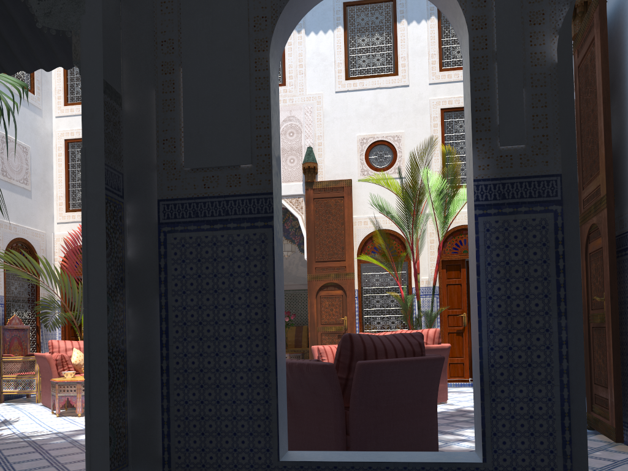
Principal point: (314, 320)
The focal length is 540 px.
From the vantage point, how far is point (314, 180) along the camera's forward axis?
21.5 feet

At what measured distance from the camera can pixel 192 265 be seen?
198cm

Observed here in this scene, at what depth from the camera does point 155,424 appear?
200 centimetres

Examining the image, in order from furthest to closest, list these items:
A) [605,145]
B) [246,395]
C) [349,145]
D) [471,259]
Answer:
1. [349,145]
2. [605,145]
3. [246,395]
4. [471,259]

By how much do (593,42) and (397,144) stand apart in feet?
11.4

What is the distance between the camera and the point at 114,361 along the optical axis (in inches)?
75.8

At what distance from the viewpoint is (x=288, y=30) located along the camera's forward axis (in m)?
1.91

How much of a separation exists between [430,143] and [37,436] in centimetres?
448

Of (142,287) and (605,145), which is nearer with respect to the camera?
(142,287)

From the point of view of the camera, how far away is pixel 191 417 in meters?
1.97

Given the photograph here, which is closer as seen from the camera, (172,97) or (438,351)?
(172,97)

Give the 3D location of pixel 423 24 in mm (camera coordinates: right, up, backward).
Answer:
(1319, 3568, -6473)

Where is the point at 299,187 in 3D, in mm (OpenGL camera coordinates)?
(-178, 1633, -6627)

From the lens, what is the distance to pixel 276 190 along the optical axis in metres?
1.84

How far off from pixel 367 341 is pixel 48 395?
13.0ft

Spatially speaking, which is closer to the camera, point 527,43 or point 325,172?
point 527,43

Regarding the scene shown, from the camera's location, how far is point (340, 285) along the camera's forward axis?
650 cm

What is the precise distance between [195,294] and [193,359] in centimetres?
24

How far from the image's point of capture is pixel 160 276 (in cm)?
200

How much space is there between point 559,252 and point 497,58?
2.29 ft

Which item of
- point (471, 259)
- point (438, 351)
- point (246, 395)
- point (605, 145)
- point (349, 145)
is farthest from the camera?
point (349, 145)

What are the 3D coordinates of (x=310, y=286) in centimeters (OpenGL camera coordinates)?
(-4, 42, -653)

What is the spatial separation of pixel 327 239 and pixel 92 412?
198 inches
